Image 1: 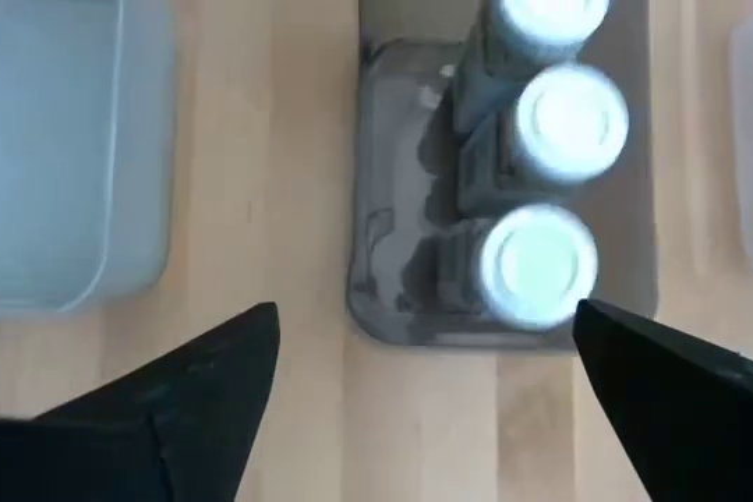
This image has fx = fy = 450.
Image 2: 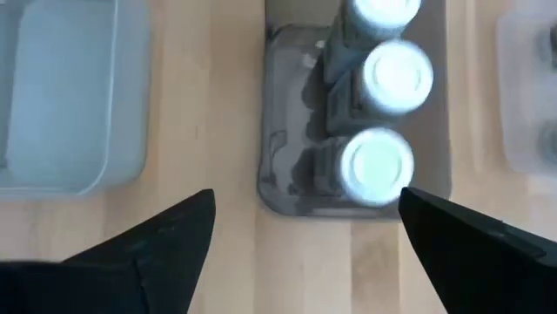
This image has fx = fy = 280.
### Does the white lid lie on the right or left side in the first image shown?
right

